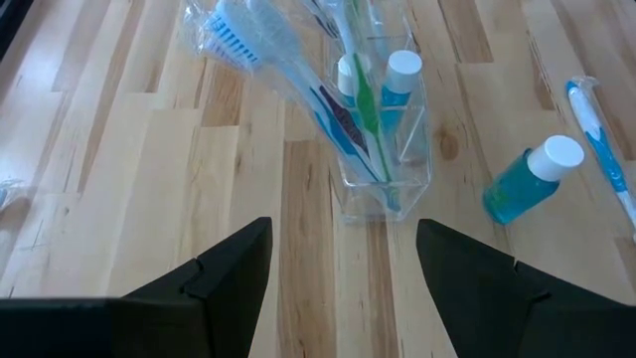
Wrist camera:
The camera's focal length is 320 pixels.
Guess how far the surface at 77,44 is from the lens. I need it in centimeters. 36.6 centimeters
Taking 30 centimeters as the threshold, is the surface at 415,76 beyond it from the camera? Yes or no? No
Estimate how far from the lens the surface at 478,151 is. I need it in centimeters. 29.6 centimeters
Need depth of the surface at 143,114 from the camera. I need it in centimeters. 32.3 centimeters
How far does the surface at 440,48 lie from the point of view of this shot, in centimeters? 35.1 centimeters
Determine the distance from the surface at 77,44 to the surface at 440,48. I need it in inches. 16.2 inches
